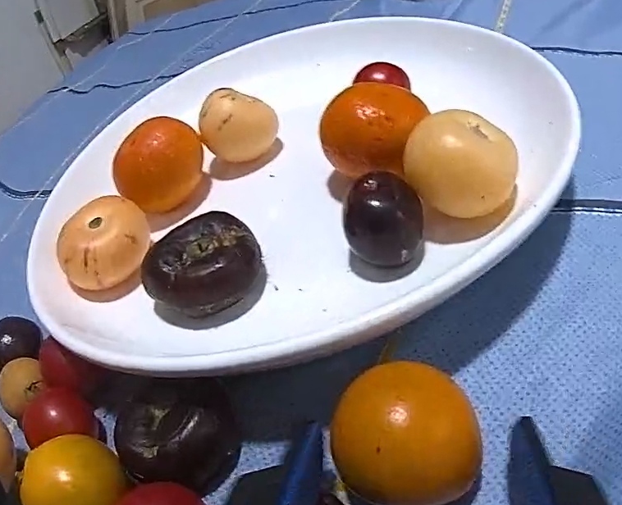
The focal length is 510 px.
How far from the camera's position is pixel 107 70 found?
548 mm

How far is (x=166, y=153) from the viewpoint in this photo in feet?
0.735

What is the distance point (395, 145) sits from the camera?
0.188 meters

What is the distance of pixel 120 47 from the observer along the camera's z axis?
24.19 inches

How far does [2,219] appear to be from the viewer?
0.355 metres

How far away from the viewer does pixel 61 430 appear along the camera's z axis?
154 mm

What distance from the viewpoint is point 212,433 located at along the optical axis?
5.56 inches

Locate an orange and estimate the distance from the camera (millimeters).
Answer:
(405, 434), 107 millimeters

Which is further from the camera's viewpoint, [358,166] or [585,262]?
[358,166]

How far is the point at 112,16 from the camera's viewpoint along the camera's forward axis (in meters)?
1.452

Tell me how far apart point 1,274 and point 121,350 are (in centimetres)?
19.7

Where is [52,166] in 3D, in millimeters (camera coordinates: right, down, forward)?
(-224, -76, 388)

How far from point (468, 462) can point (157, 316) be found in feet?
0.437

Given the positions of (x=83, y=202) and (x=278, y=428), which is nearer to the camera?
(x=278, y=428)

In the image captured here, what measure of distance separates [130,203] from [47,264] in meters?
0.048

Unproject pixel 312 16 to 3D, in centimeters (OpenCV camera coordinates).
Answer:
(-0.8, -23.4, 46.7)

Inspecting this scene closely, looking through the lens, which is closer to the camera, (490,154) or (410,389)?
(410,389)

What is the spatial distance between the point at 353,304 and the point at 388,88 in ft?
0.295
